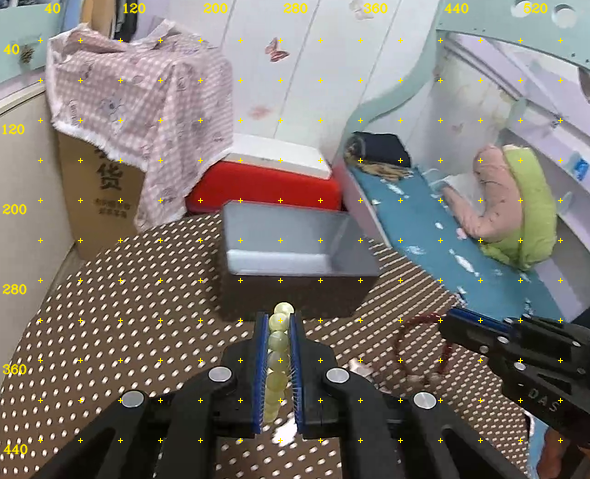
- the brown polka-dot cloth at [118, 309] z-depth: 8.6 inches
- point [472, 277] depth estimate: 39.4 inches
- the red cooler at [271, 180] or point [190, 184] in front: Point [190, 184]
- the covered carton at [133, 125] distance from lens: 25.5 inches
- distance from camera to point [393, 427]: 2.5 inches
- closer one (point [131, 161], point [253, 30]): Point [131, 161]
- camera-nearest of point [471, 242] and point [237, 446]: Point [237, 446]
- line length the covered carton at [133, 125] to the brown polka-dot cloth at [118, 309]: 25.3 inches
